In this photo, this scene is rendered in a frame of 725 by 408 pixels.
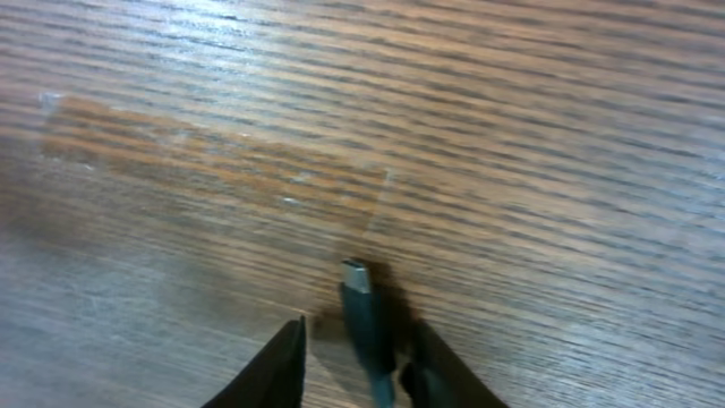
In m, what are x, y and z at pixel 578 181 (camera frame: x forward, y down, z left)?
(0.076, -0.004, -0.046)

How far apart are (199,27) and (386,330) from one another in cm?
8.2

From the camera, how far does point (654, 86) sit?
6.9 centimetres

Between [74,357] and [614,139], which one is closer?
[614,139]

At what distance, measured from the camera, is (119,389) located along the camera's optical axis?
11.9 cm

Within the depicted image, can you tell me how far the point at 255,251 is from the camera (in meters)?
0.094

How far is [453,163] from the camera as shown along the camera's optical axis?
79mm

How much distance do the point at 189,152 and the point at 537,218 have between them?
0.082 meters

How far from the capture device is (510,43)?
2.77 inches

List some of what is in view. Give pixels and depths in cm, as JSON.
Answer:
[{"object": "charger", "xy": [361, 300], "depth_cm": 8.7}]

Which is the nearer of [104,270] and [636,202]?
[636,202]

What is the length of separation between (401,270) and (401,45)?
50 millimetres

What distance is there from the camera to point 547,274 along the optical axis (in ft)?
0.274

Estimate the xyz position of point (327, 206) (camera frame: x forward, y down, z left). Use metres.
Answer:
(0.087, 0.001, 0.007)

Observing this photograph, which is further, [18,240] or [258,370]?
[18,240]

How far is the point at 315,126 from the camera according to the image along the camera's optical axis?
81 mm

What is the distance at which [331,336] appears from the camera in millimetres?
98

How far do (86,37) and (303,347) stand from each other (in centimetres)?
8.9
